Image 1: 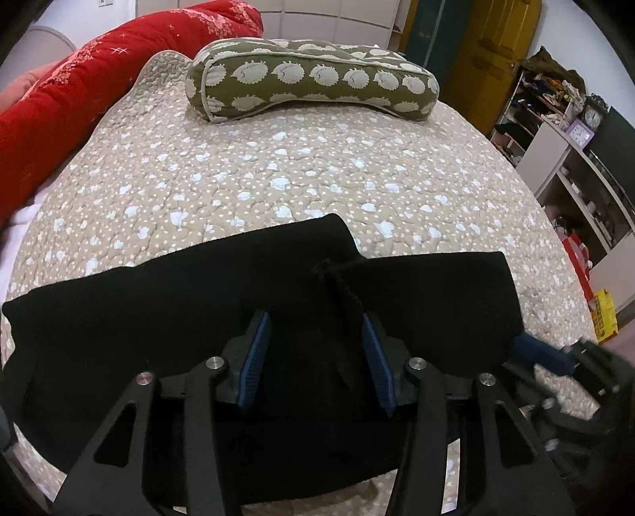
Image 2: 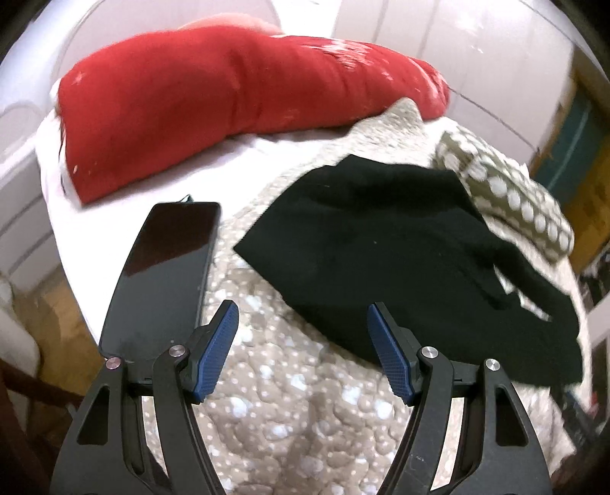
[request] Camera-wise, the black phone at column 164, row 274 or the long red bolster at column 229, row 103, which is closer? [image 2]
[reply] the black phone
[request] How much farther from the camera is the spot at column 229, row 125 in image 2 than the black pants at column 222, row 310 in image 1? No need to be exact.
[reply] 137 mm
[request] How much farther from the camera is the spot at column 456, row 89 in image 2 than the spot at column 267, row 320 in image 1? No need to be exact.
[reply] 1176 mm
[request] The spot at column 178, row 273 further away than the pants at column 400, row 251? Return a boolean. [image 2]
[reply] false
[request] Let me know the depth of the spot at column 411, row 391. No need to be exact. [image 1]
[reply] about 66 mm
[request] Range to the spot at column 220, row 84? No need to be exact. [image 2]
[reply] about 201 mm
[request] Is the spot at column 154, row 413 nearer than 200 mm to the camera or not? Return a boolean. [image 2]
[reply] true
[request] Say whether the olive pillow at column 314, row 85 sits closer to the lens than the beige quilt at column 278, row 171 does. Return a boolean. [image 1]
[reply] false
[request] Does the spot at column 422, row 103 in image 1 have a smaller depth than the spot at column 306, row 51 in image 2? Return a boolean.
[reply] false
